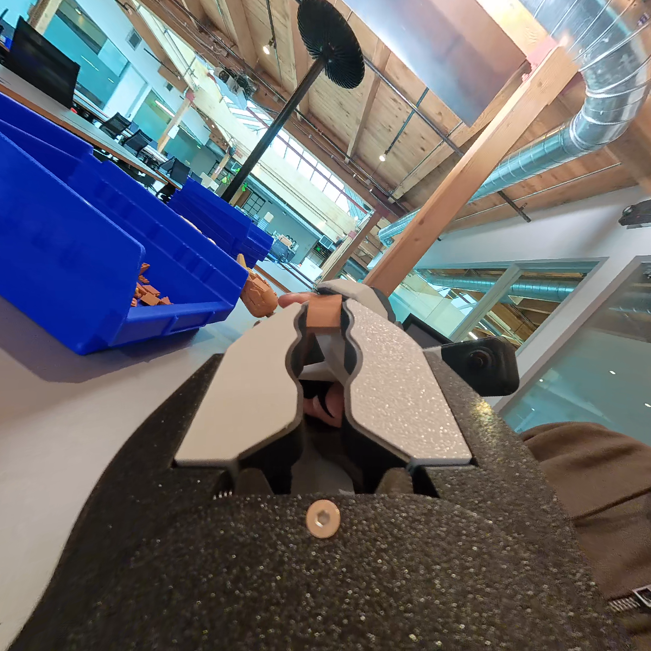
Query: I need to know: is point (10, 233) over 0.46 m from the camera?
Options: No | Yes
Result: No
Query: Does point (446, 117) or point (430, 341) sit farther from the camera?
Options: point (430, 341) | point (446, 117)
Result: point (446, 117)
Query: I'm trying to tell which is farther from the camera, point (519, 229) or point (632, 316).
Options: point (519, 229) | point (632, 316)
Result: point (519, 229)
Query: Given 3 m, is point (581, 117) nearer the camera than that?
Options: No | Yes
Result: Yes
